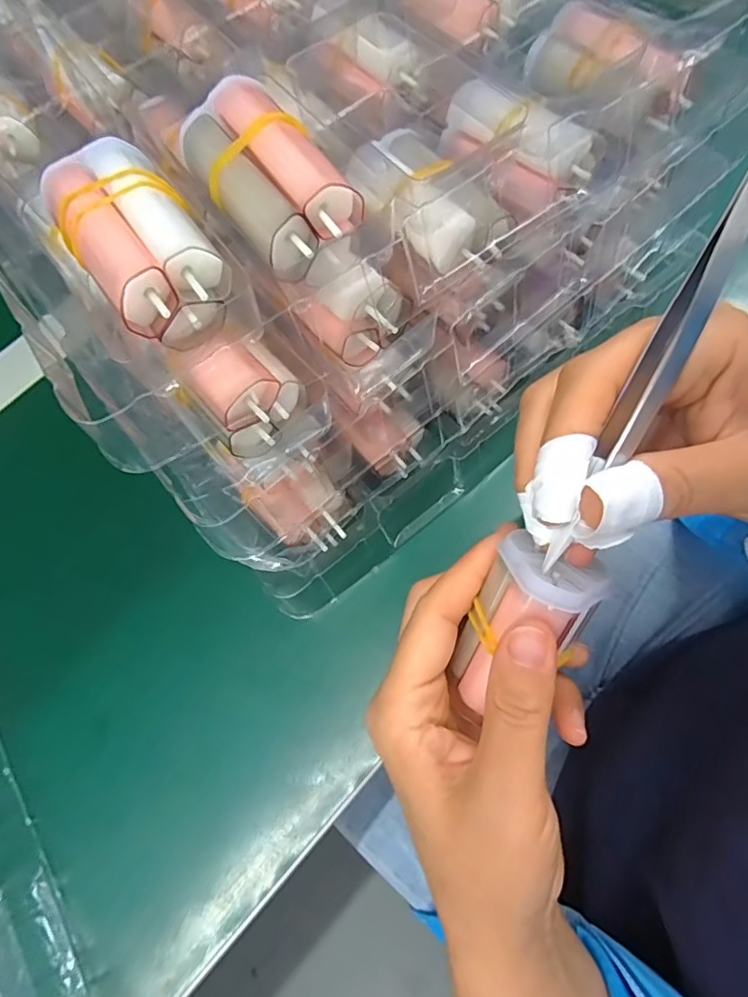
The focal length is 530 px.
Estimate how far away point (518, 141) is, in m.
0.205
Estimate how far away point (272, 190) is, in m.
0.159
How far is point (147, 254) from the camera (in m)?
0.156
